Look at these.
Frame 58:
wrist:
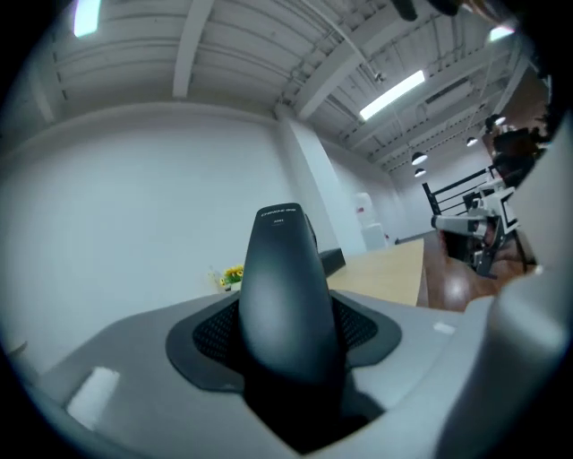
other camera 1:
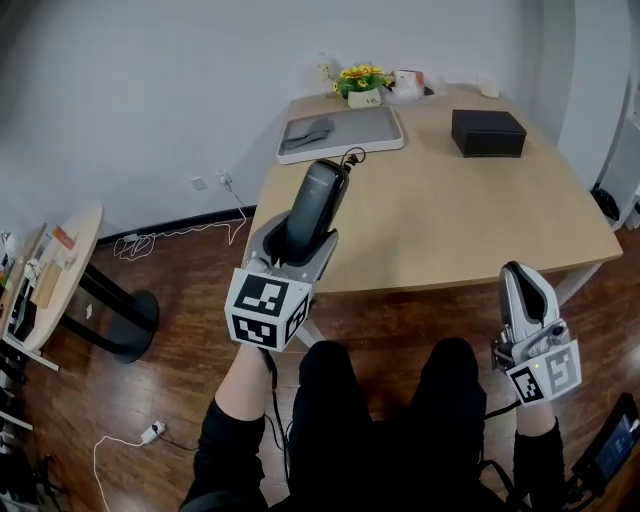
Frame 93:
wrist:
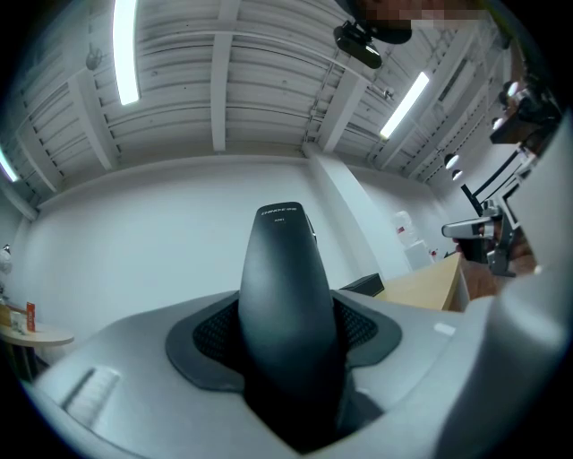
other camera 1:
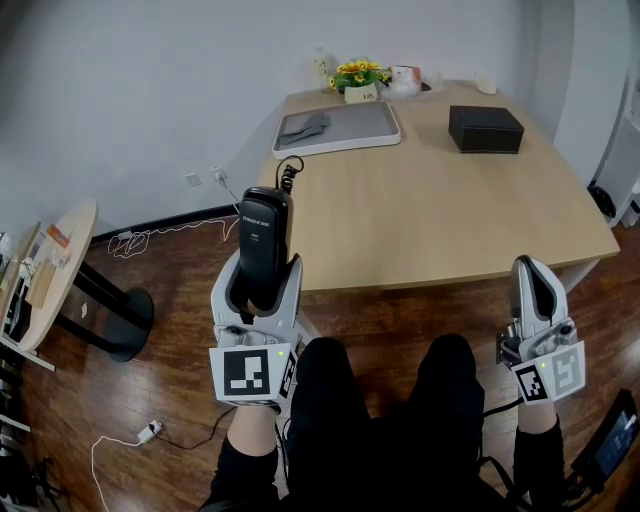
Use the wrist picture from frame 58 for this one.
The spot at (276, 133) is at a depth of 5 feet.
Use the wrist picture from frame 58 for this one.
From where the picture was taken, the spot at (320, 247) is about 5 feet away.
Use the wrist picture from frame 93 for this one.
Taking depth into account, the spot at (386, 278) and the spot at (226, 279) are 5 feet apart.
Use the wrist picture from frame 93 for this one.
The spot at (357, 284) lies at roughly 2 feet from the camera.
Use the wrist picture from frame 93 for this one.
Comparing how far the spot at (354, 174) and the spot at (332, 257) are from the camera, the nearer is the spot at (332, 257).
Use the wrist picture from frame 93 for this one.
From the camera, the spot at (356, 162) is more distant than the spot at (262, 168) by 2 feet.
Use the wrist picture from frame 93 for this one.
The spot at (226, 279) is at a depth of 3 feet.
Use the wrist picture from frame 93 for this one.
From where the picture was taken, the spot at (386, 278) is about 3 feet away.
